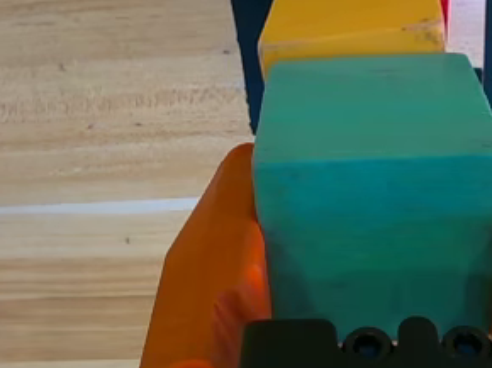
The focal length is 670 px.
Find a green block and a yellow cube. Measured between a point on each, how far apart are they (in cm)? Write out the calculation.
Green block: pixel (384, 151), depth ~ 10.8 cm
Yellow cube: pixel (384, 11), depth ~ 14.5 cm
Offset in the image plane ~ 2.9 cm
Depth offset = 14.5 - 10.8 = 3.7 cm
Straight-line distance = sqrt(offset in the image plane**2 + depth offset**2) = sqrt(2.9**2 + 3.7**2) = 4.7 cm
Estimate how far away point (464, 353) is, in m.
0.081
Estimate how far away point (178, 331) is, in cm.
9.5
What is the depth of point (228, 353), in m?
0.096
